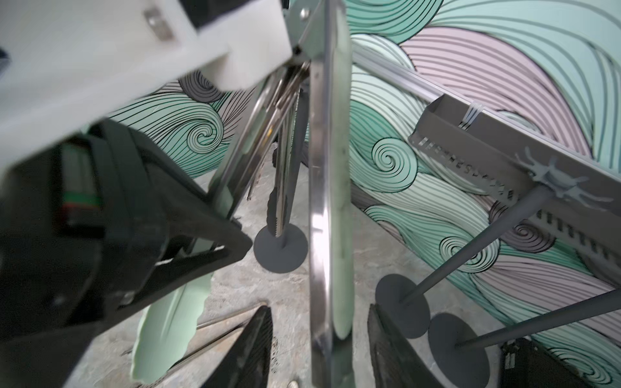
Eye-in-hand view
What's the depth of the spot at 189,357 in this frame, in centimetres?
around 39.2 cm
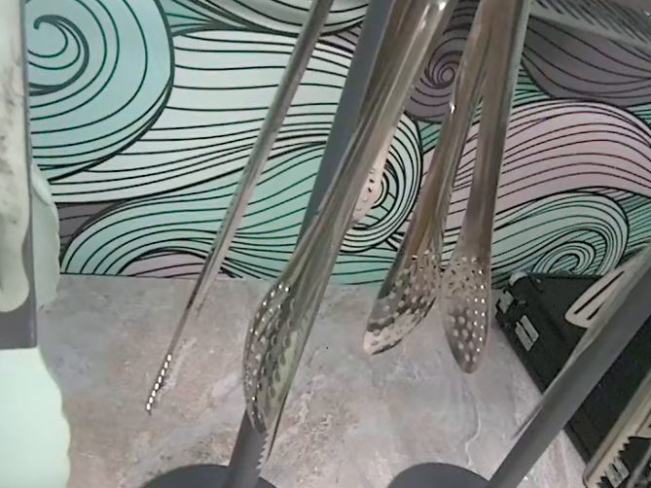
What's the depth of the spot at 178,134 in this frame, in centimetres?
around 60.0 cm
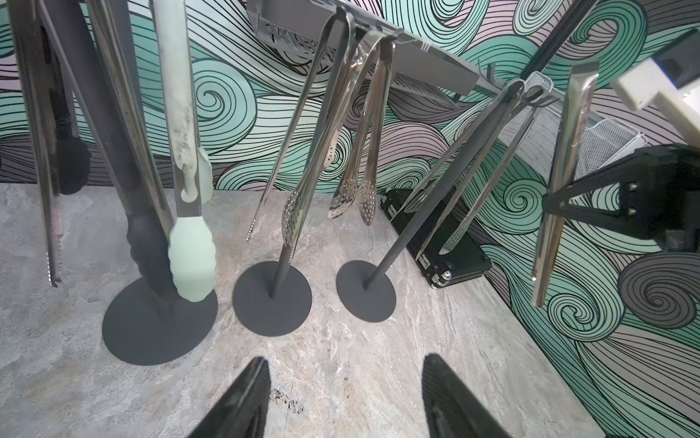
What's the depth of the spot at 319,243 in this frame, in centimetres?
around 58.1 cm
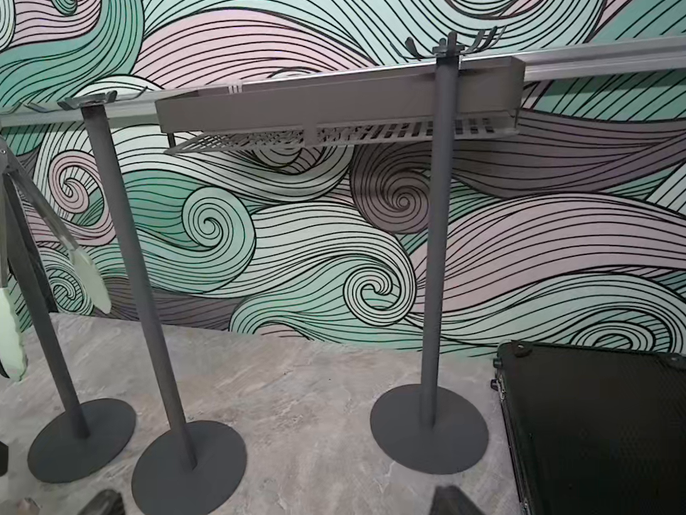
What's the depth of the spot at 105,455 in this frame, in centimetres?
around 49.4 cm
